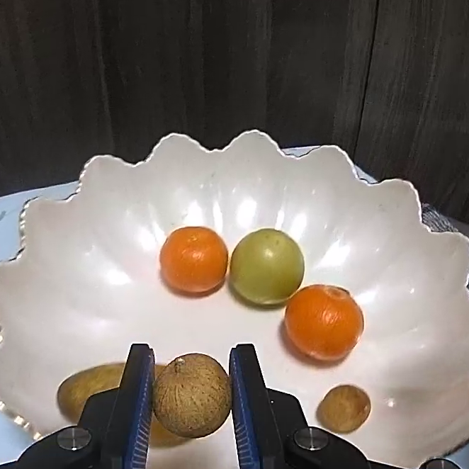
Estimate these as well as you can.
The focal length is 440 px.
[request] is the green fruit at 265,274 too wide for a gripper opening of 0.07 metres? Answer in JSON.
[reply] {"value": false}
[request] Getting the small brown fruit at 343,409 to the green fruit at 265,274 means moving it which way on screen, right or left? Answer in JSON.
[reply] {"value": "left"}
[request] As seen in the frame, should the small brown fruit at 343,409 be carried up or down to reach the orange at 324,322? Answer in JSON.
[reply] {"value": "up"}
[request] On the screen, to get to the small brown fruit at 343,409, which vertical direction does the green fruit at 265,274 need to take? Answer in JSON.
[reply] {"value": "down"}
